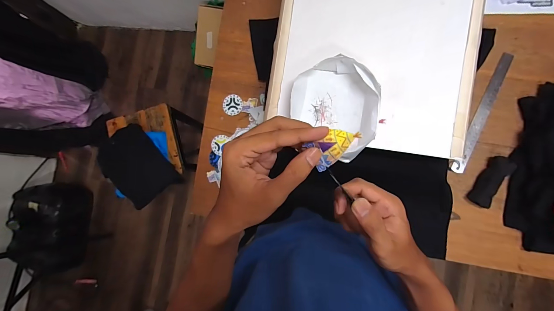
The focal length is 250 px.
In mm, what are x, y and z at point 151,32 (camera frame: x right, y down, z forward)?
(-818, -797, 1655)

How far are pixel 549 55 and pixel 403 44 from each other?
16.97 inches

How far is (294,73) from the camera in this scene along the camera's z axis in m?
0.543

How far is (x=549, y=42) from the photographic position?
636 mm

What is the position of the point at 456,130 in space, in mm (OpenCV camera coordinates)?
(347, -48, 493)

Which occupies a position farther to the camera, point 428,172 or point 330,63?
point 428,172

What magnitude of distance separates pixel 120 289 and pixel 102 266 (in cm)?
18.0

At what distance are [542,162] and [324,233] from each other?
539 millimetres

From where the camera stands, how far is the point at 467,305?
131.9 centimetres

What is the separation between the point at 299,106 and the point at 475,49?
35.5 cm

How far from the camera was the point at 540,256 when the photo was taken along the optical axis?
0.606 metres

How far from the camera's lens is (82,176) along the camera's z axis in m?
1.632

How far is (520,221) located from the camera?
600mm

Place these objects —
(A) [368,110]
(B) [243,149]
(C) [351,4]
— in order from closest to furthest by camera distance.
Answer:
(B) [243,149], (A) [368,110], (C) [351,4]

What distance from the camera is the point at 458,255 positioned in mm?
629

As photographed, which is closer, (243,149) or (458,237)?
(243,149)

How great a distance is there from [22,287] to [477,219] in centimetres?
199.6

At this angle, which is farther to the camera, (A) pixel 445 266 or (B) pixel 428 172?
(A) pixel 445 266

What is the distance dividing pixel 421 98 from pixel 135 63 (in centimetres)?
176.7

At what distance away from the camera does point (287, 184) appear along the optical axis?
239mm

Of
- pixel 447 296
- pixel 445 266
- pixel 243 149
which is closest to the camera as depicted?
pixel 243 149

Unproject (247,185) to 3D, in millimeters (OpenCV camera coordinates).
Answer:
(-29, 29, 245)

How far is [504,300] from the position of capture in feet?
4.287
